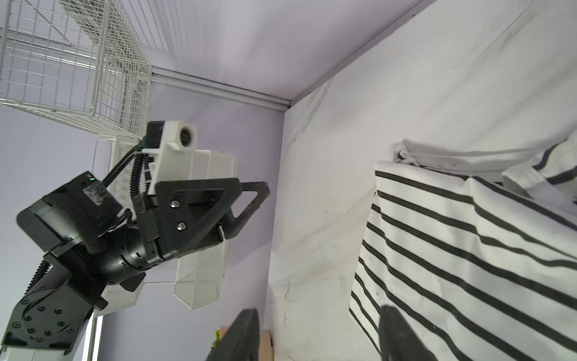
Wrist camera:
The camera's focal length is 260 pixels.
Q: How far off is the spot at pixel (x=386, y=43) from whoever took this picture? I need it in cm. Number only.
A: 31.3
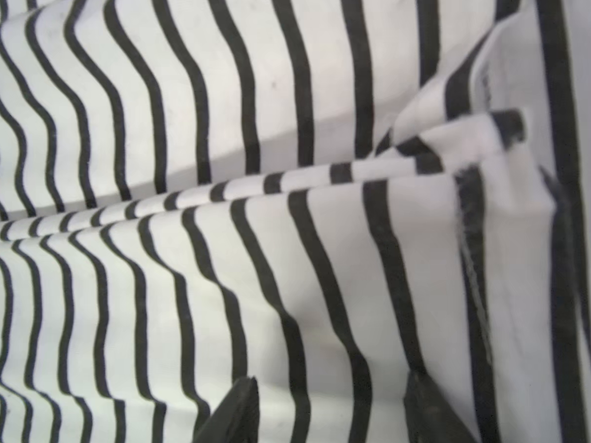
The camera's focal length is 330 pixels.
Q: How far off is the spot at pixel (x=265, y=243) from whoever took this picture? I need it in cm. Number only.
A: 9.8
